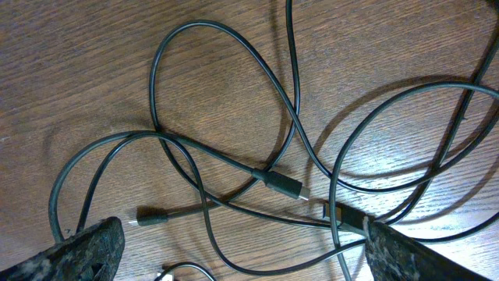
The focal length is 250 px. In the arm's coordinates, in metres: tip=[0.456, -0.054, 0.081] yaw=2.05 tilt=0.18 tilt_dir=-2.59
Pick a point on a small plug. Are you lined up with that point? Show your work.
Small plug: pixel (279, 183)
Spot straight below the gripper: (249, 158)
Gap right in the picture ≈ 0.021 m
Gap up in the picture ≈ -0.014 m
Picture right, in the arm's axes = (cos(yaw), sin(yaw)) = (cos(2.05), sin(2.05)) = (-0.461, 0.887)
Picture up, in the arm's axes = (-sin(yaw), cos(yaw)) = (-0.887, -0.461)
Move = gap right × picture right + gap up × picture up = 0.021 × (-0.461, 0.887) + (-0.014) × (-0.887, -0.461) = (0.003, 0.025) m
Target = tip + move = (0.456, -0.054) + (0.003, 0.025) = (0.459, -0.029) m
Length of the move = √(0.003² + 0.025²) = 0.025 m
Lined up (within 0.02 m)? 0.025 ≥ 0.02, so no
